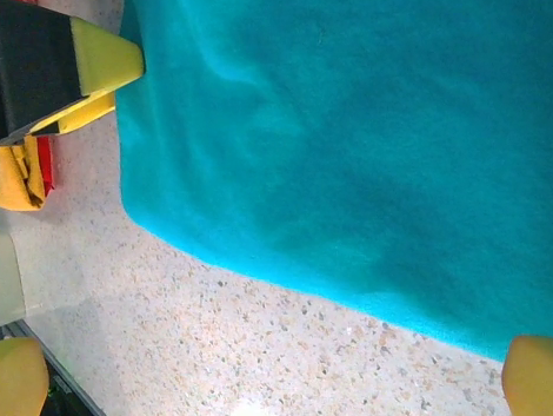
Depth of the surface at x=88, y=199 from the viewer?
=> 14.8 in.
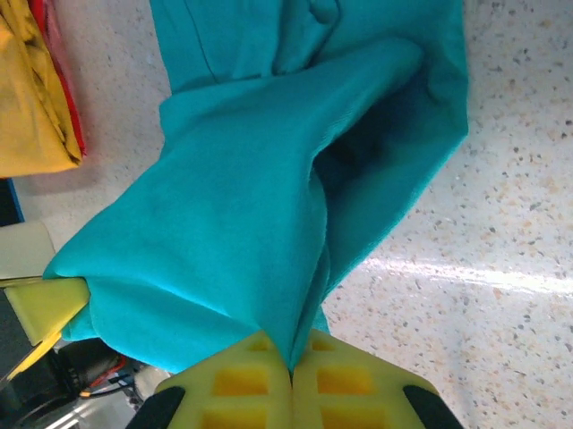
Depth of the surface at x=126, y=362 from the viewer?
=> 18.7 in.
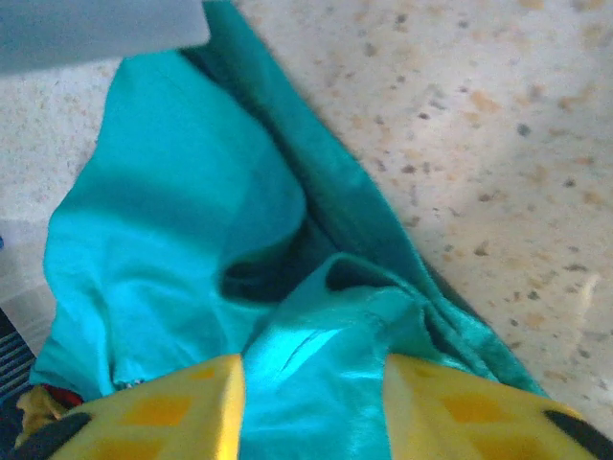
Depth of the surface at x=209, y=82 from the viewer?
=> 4.0 in.
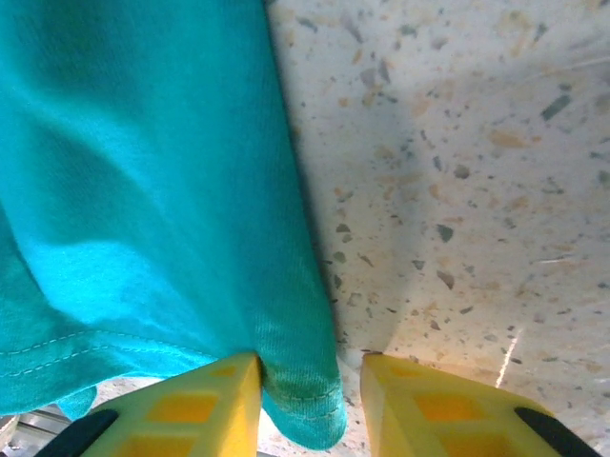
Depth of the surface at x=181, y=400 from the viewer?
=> 2.8 in.
